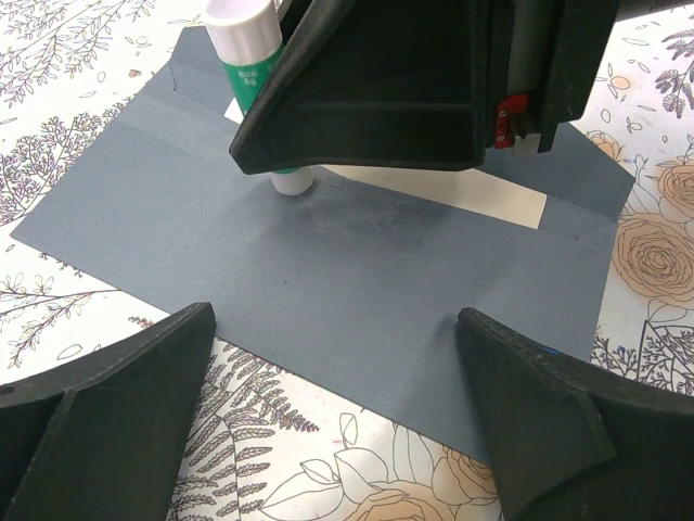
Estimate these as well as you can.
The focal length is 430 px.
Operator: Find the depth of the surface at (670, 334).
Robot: 15.4 centimeters
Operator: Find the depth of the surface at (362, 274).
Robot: 16.1 centimeters
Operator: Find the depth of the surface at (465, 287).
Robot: 15.9 centimeters
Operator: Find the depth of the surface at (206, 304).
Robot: 14.2 centimeters
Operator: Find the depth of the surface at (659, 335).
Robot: 15.3 centimeters
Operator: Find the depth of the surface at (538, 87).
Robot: 10.4 centimeters
